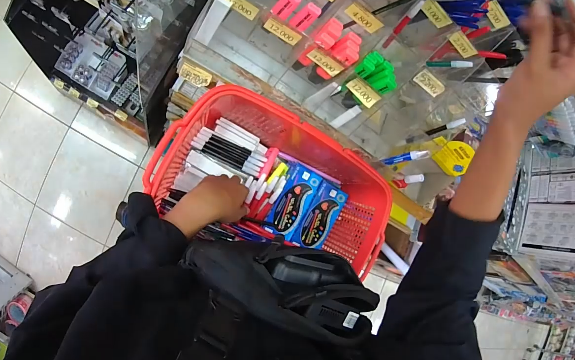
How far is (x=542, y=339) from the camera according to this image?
11.205 ft

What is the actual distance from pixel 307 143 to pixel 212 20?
318 millimetres

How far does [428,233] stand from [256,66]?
0.375m

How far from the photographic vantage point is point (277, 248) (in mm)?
328

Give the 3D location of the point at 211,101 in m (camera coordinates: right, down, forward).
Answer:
(-0.112, -0.114, 0.426)

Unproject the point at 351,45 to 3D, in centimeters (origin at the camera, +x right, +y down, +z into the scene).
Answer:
(9.1, -18.9, 39.2)

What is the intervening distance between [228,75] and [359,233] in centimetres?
39.7

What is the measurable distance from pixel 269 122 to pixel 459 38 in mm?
381

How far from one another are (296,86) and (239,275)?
1.148 feet

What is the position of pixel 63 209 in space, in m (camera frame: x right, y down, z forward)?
(-0.967, 0.136, 1.050)

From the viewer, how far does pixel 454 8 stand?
0.345 meters

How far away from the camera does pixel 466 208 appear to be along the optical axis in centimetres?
30.0

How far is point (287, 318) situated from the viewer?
300mm

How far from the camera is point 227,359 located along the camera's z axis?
0.698 feet

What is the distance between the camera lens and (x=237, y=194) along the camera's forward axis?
46.0 cm

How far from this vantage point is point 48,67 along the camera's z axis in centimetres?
83.2

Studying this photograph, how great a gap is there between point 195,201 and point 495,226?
384 mm

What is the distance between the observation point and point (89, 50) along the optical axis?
3.139 feet
